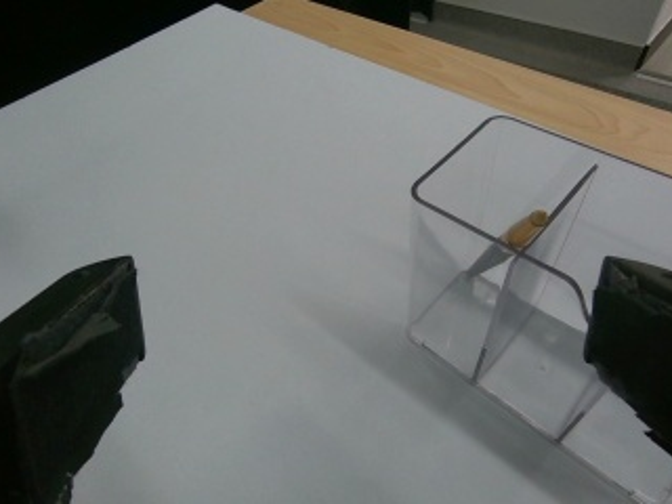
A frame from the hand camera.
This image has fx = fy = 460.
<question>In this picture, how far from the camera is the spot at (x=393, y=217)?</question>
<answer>29.6cm</answer>
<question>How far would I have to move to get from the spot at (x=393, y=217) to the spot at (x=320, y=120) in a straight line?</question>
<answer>12.2cm</answer>
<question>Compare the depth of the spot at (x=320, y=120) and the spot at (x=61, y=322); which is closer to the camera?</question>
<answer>the spot at (x=61, y=322)</answer>
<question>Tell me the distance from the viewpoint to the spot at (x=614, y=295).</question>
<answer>8.3cm</answer>
